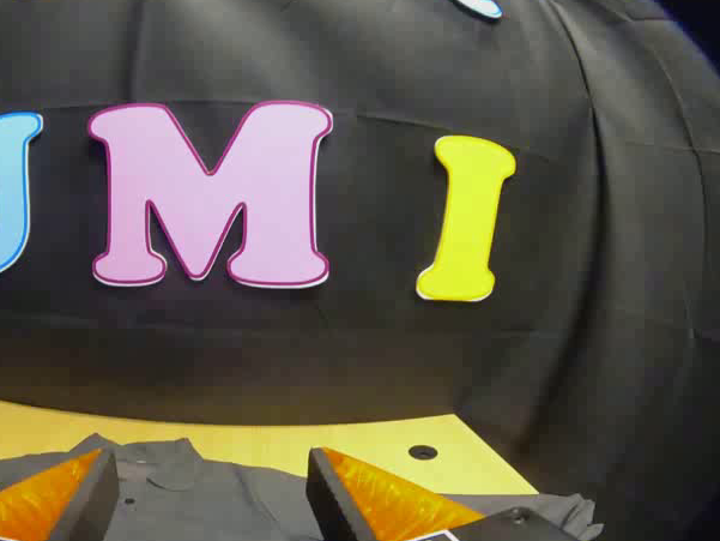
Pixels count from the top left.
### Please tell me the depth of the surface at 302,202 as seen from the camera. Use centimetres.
Estimated at 61.0 cm.

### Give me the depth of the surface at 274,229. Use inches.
Approximately 23.9 in.

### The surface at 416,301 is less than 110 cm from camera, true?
yes

